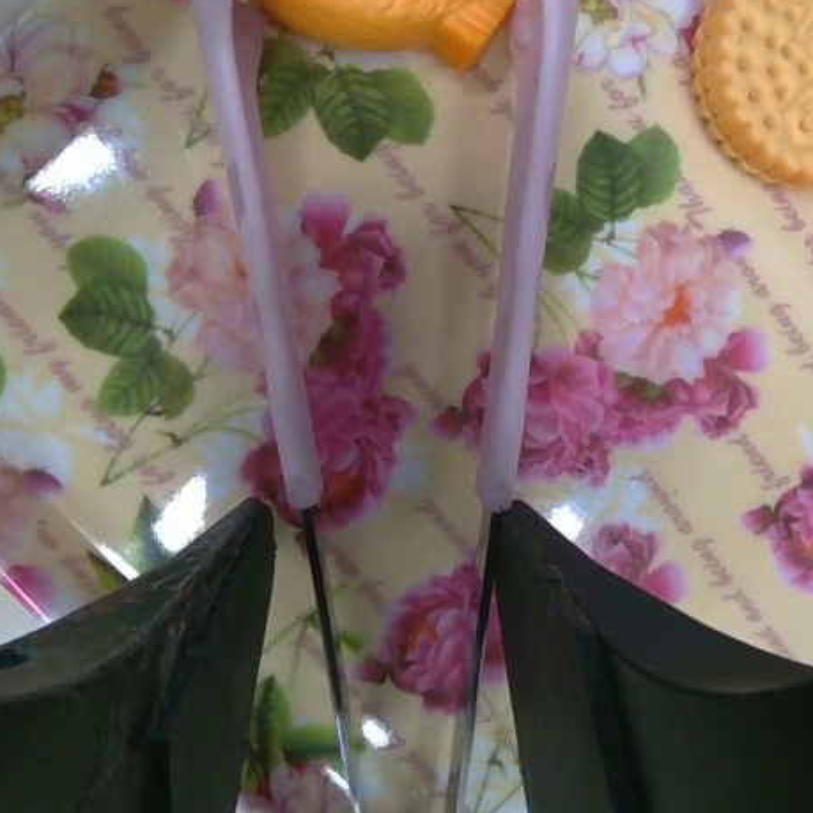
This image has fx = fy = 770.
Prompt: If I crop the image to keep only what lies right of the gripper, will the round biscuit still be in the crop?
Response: yes

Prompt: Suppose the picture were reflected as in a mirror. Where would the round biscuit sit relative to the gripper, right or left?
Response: left

